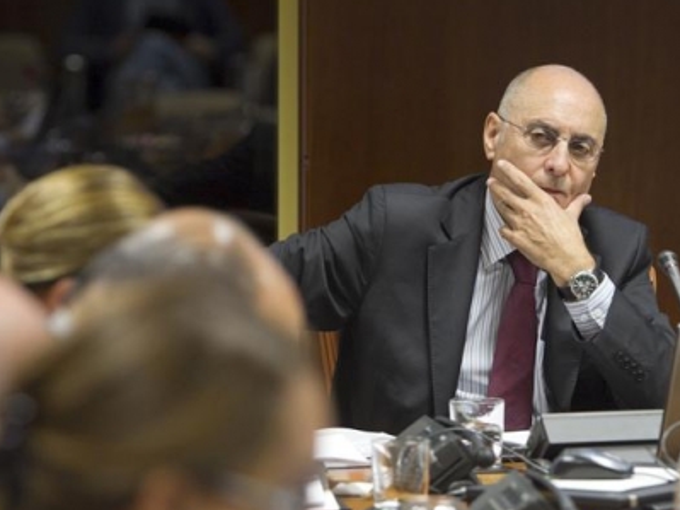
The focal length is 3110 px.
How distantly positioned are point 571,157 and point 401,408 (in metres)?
0.66

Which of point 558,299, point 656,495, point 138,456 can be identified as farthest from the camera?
point 558,299

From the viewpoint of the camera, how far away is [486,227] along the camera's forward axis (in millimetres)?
6484

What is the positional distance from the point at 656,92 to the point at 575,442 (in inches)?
158

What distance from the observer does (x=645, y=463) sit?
4.97 m

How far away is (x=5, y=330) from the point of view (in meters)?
2.25

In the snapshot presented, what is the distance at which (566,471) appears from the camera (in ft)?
15.5

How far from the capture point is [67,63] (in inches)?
346

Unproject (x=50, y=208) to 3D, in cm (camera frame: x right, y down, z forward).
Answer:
(-34, -5, 367)

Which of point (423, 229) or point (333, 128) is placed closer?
point (423, 229)

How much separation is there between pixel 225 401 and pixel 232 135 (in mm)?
6970

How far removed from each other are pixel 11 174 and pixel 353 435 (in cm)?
327

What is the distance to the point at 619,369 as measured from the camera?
5.93 metres

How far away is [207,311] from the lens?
193cm

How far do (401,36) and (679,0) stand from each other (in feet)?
2.73

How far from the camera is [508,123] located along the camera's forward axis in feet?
21.6

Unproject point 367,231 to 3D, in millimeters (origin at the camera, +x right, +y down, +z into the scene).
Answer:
(57, -50, 6472)

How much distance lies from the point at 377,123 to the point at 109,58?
2.56 feet

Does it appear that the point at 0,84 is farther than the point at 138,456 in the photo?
Yes

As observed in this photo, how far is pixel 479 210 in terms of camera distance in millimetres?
6498

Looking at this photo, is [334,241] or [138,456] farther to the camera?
[334,241]

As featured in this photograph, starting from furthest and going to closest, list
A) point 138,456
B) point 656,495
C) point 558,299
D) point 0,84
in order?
point 0,84
point 558,299
point 656,495
point 138,456

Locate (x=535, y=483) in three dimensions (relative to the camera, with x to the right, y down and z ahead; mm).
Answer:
(251, 292, 3975)
